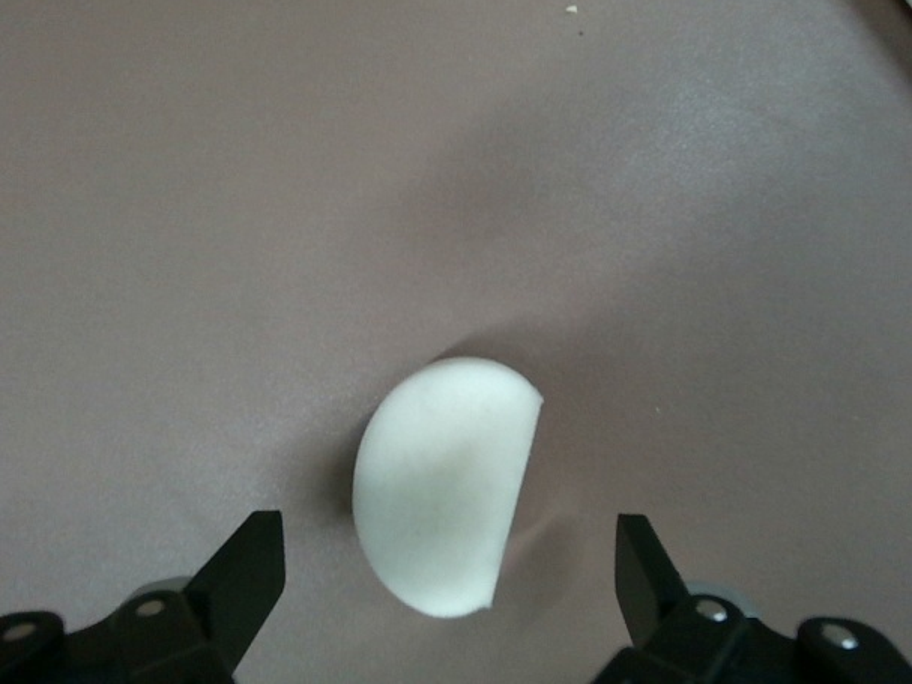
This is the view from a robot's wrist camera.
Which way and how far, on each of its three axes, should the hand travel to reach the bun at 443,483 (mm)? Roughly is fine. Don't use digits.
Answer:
Left by zero millimetres; up by twenty-five millimetres; back by sixteen millimetres.
